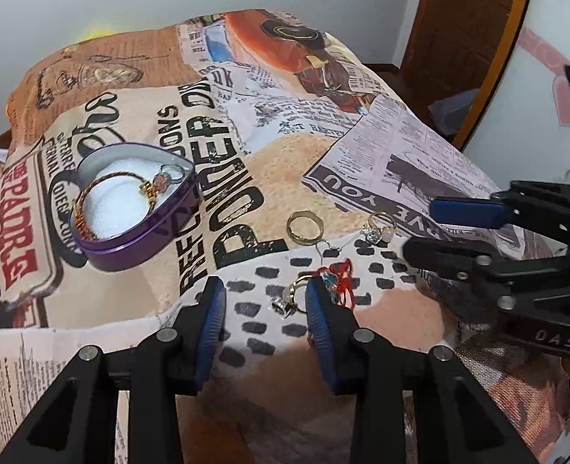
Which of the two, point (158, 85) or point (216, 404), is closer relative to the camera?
point (216, 404)

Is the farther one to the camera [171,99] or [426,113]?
[426,113]

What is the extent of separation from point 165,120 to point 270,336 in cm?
23.1

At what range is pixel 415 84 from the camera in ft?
5.649

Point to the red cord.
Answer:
[343, 281]

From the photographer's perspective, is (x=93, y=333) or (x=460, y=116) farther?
(x=460, y=116)

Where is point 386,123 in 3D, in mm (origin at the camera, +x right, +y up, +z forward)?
(141, 146, 330)

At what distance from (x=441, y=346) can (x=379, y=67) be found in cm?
231.6

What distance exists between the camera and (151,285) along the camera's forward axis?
155 millimetres

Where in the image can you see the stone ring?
(288,298)

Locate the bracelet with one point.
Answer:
(108,184)

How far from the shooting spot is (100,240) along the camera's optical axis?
5.43 inches

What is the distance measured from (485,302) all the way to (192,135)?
26.0 centimetres

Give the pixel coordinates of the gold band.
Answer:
(304, 229)

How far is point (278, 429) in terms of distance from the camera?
0.275 feet

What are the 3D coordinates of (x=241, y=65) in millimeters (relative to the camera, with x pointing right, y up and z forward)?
(-66, 266, 368)

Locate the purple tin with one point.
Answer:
(134, 241)

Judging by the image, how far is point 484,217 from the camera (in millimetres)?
127

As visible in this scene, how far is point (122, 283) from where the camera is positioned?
15.2cm

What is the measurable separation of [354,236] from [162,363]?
13.1cm

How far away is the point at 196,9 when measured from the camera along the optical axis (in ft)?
2.985

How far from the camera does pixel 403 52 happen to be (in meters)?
1.663
